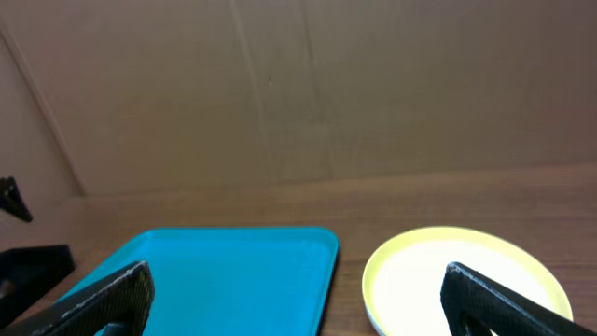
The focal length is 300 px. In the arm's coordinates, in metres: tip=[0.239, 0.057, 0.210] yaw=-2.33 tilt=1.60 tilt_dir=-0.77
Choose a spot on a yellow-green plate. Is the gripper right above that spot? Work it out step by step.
Yellow-green plate: at (405, 269)
Spot straight below the gripper: below the image
Error right in the image ≈ 0.088 m
Error up in the image ≈ 0.215 m
Image right, in the arm's axes = (cos(yaw), sin(yaw)) = (cos(-2.33), sin(-2.33)) = (-0.688, -0.725)
Image up, in the arm's axes = (-sin(yaw), cos(yaw)) = (0.725, -0.688)
Move = error right × image right + error up × image up = 0.088 × (-0.688, -0.725) + 0.215 × (0.725, -0.688) = (0.095, -0.212) m
Target = tip + move = (0.239, 0.057) + (0.095, -0.212) = (0.334, -0.155) m
Distance to move = √(0.095² + (-0.212)²) = 0.232 m
Lined up (within 0.02 m)? 0.232 ≥ 0.02, so no
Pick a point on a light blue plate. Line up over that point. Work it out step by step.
Light blue plate: at (243, 278)
Spot straight below the gripper: below the image
Error right in the image ≈ -0.127 m
Error up in the image ≈ 0.262 m
Image right, in the arm's axes = (cos(yaw), sin(yaw)) = (cos(-2.33), sin(-2.33)) = (-0.688, -0.725)
Image up, in the arm's axes = (-sin(yaw), cos(yaw)) = (0.725, -0.688)
Move = error right × image right + error up × image up = -0.127 × (-0.688, -0.725) + 0.262 × (0.725, -0.688) = (0.277, -0.088) m
Target = tip + move = (0.239, 0.057) + (0.277, -0.088) = (0.516, -0.031) m
Distance to move = √(0.277² + (-0.088)²) = 0.291 m
Lined up before moving (within 0.02 m)? 0.291 ≥ 0.02, so no
